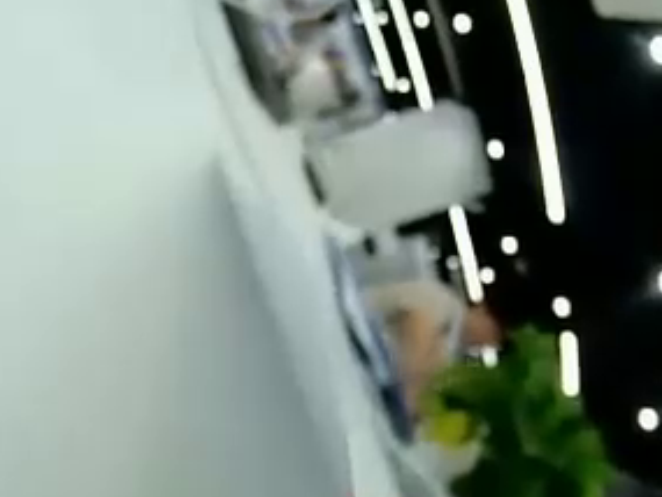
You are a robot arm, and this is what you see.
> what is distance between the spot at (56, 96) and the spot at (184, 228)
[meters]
It's about 0.082 meters.
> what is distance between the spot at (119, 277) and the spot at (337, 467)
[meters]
It's about 0.214 meters.
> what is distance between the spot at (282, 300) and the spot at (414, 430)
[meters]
It's about 0.463 meters.
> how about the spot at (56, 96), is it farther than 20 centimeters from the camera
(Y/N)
N
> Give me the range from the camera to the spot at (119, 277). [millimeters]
It's roughly 126 millimeters from the lens.
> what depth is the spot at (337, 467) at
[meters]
Somewhere near 0.287 meters.
